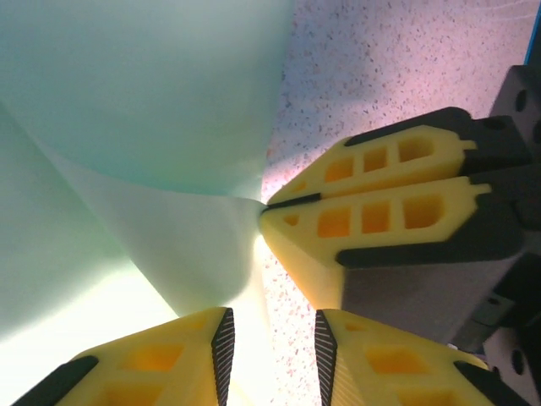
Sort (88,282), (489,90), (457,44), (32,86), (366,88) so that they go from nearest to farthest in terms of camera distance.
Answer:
(32,86) < (88,282) < (366,88) < (457,44) < (489,90)

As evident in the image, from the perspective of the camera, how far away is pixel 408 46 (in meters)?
0.20

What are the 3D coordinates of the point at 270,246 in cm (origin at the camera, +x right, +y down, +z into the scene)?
(0.0, 1.5, 11.4)

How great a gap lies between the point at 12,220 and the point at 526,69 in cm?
15.5

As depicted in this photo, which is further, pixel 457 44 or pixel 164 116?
pixel 457 44

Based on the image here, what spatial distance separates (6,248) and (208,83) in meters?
0.07

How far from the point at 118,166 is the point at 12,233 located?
3.1cm

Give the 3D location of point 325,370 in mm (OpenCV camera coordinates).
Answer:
(13, 41, 80)

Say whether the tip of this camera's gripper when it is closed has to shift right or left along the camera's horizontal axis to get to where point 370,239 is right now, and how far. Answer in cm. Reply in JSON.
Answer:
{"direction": "right", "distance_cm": 2.4}

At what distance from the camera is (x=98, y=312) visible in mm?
105

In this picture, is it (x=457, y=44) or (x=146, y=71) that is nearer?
(x=146, y=71)

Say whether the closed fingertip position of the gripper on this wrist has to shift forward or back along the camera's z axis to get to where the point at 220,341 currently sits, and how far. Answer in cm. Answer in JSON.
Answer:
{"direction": "back", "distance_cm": 1.8}

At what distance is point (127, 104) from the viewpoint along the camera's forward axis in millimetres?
95

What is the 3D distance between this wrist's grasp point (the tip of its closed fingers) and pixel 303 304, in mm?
105

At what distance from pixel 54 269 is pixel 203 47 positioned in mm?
81

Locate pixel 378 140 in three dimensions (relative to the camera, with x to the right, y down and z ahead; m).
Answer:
(0.035, -0.020, 0.107)

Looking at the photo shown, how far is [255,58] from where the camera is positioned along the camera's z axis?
0.12 m

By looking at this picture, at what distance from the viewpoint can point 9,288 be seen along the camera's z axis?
0.09m

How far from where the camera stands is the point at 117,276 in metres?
0.11

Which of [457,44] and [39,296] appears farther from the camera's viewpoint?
[457,44]

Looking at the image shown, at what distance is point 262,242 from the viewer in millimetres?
153

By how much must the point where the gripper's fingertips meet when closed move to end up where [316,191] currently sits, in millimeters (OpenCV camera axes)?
(13, -38, 11)

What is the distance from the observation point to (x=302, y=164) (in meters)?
0.16

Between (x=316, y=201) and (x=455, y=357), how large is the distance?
0.176ft

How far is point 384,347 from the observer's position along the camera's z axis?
69mm

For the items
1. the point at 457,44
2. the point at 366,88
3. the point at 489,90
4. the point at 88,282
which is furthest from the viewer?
the point at 489,90

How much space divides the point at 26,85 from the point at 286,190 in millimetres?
76
